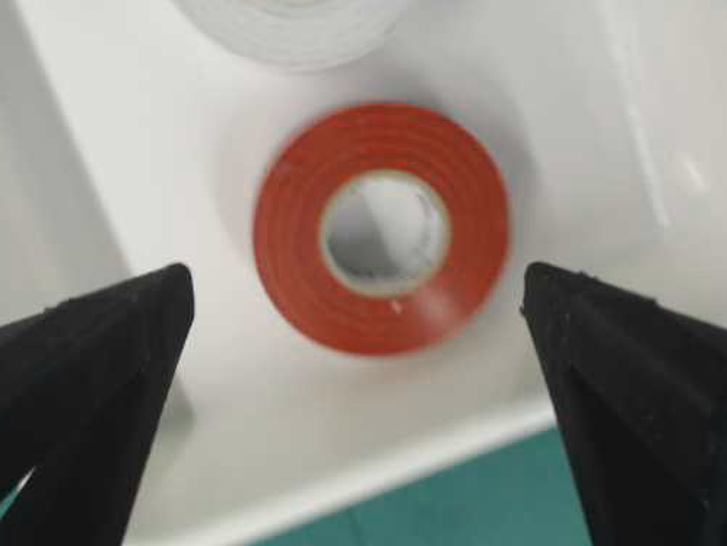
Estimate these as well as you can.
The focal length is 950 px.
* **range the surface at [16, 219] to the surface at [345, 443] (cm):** 11.1
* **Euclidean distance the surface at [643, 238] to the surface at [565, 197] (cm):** 2.9
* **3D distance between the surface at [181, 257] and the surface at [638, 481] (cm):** 18.6
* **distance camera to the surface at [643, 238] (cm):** 29.8
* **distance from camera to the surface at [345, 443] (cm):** 27.4
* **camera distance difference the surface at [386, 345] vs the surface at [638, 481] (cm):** 15.5
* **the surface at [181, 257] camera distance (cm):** 28.2
